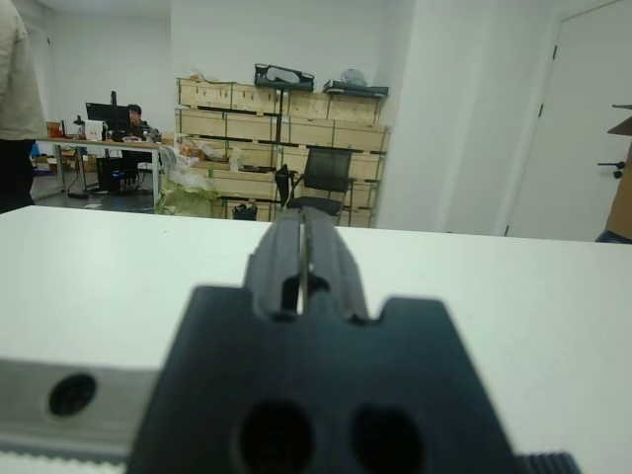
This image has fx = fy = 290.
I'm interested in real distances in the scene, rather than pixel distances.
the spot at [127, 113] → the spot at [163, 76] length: 0.7 m
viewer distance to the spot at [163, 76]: 3.5 m
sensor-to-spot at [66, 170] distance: 3.6 m
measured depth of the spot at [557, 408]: 0.2 m
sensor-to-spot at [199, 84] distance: 2.6 m
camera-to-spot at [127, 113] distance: 3.2 m
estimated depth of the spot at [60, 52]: 3.5 m
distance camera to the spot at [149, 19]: 3.3 m
